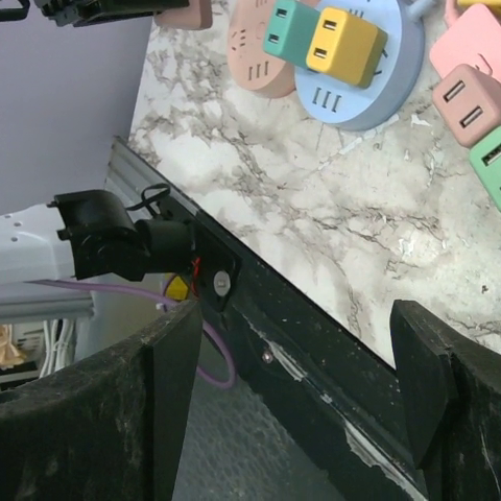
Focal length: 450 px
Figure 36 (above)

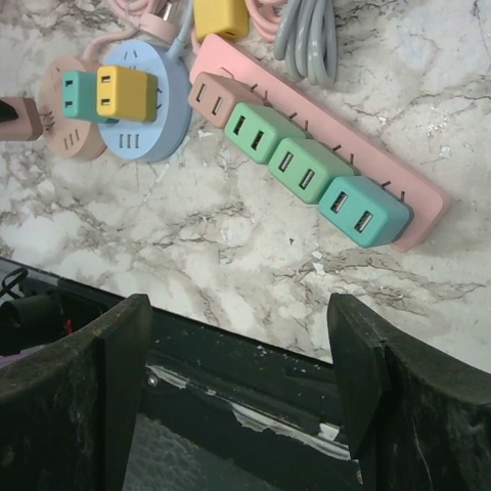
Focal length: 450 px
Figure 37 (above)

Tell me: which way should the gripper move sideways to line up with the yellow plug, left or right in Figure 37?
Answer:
Left.
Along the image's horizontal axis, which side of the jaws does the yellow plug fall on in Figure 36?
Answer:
Right.
